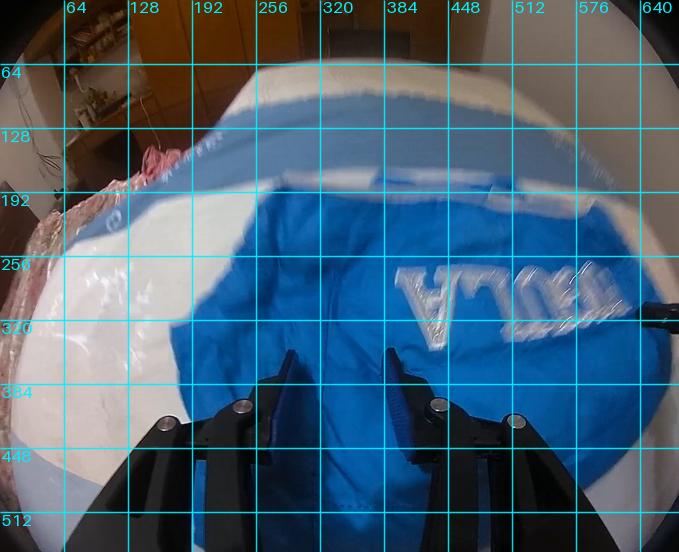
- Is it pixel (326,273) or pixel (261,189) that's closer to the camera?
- pixel (326,273)
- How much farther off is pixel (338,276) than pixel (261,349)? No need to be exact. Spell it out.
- two centimetres
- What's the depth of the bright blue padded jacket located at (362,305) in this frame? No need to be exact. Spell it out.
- sixteen centimetres
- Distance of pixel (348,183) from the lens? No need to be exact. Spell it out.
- twenty-seven centimetres
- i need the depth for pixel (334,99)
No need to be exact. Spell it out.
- forty-three centimetres
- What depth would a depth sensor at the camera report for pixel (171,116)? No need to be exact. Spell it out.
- one hundred forty centimetres
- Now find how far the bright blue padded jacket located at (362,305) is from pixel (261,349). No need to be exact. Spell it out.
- seven centimetres
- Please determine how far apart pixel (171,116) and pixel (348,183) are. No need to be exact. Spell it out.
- two hundred two centimetres
